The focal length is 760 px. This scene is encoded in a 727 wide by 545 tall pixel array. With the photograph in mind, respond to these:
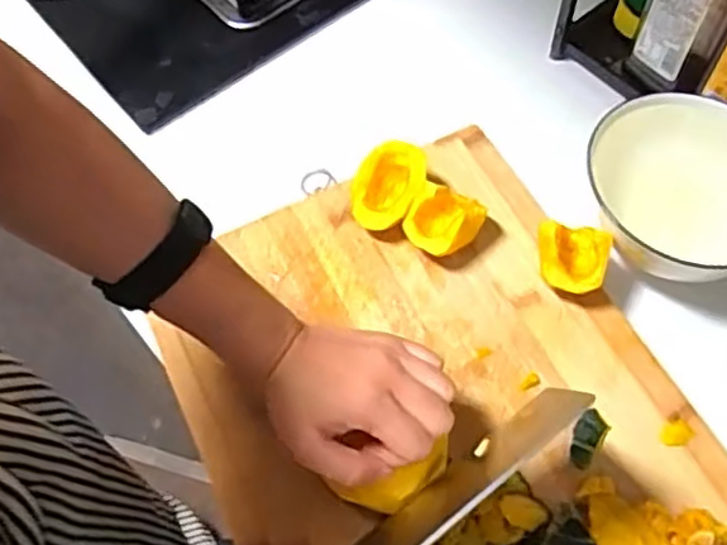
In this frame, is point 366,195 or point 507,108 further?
point 507,108

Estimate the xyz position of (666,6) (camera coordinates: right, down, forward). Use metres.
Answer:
(0.238, -0.208, 0.572)

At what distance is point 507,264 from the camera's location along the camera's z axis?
58.0 cm

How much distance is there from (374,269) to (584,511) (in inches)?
8.63

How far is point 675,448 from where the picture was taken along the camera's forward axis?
20.11 inches

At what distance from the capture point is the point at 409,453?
1.427 ft

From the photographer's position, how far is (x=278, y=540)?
500mm

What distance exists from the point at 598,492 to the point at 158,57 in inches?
20.27

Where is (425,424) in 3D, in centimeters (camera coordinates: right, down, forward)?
(3.5, 8.3, 43.7)

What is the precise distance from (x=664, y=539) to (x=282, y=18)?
0.54m

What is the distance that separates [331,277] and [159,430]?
2.907 ft

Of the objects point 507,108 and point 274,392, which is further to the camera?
point 507,108

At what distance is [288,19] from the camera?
71.4 centimetres

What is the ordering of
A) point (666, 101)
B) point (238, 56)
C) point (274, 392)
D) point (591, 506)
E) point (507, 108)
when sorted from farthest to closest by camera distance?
point (507, 108) > point (238, 56) > point (666, 101) > point (591, 506) > point (274, 392)

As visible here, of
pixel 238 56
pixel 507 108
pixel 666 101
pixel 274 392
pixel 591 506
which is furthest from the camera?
pixel 507 108

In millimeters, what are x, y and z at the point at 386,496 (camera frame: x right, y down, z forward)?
(14, 128, 462)

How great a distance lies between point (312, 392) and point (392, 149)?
0.23 metres

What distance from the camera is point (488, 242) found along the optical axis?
58.8cm

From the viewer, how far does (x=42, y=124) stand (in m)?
0.35

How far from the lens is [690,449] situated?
512mm

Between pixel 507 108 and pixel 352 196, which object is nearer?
pixel 352 196

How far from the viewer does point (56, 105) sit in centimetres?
35.8

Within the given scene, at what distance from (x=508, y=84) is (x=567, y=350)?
48.2 centimetres
